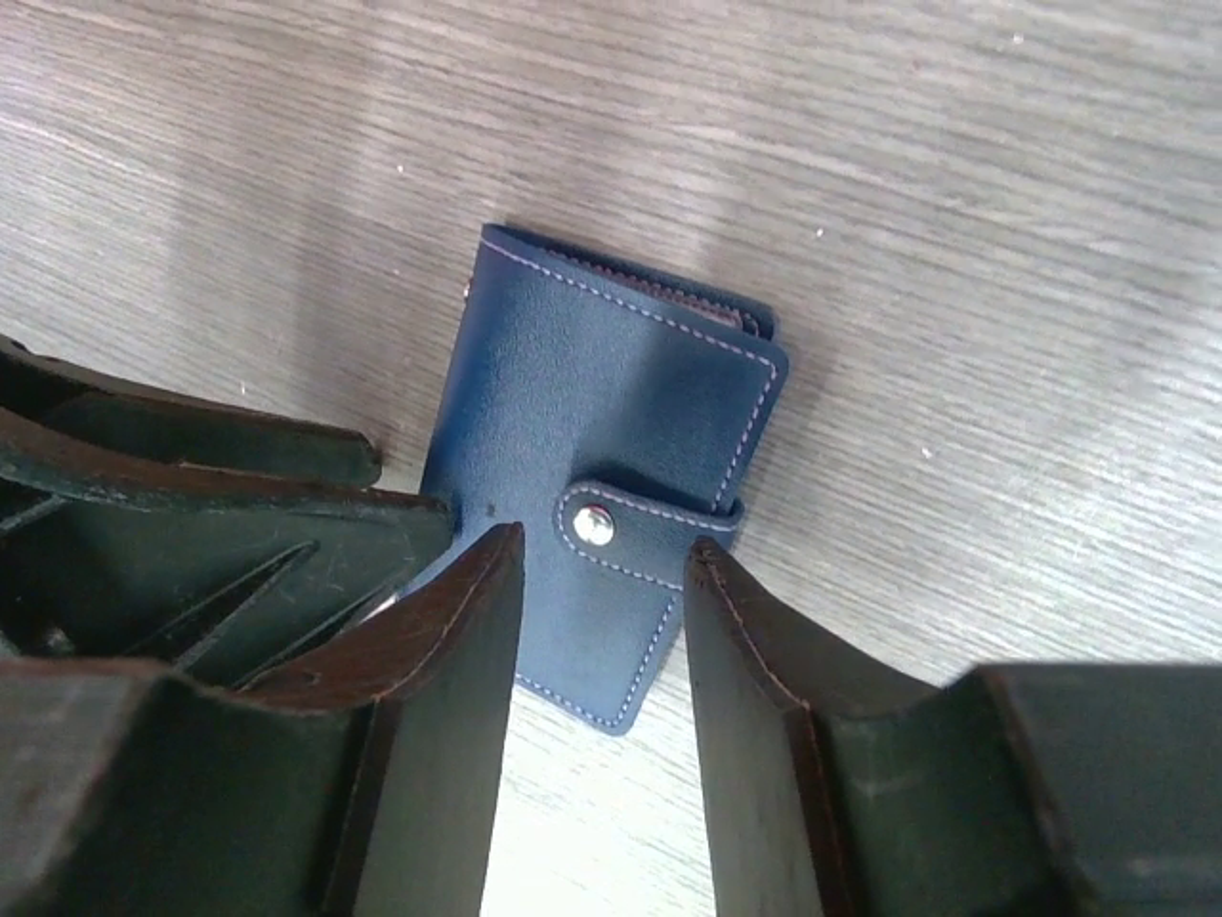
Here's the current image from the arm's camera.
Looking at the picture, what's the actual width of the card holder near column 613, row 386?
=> approximately 7.8 centimeters
